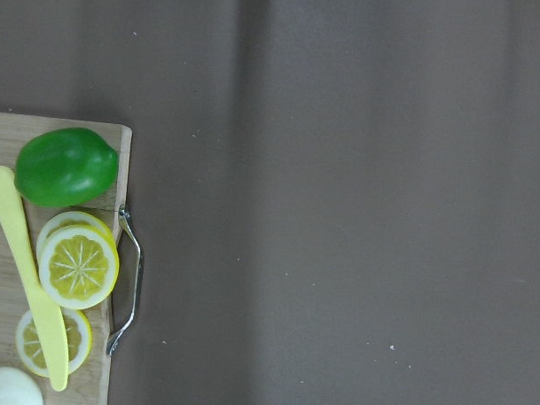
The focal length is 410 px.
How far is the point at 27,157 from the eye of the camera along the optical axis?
0.862 feet

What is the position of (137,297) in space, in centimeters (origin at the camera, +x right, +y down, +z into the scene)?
(-10.4, 7.5, 32.3)

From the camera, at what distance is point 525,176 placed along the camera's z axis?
1.004 feet

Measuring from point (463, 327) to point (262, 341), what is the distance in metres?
0.153

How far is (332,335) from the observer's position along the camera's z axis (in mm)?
317

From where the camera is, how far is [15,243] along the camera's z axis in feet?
0.989

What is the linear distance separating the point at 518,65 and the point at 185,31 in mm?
251

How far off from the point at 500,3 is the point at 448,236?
0.177 m

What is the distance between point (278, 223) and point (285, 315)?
72 mm

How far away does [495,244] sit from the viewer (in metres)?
0.309

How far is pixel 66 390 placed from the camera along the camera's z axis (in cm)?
31.1

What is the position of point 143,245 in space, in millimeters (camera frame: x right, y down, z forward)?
(-100, 33, 322)

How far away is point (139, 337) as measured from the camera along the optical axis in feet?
1.064

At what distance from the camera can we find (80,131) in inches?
10.63

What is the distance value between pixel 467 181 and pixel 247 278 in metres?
0.182

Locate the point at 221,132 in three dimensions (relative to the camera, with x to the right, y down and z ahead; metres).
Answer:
(-0.038, -0.054, 0.316)

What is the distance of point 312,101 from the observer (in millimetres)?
312

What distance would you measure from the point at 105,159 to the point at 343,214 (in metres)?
0.174
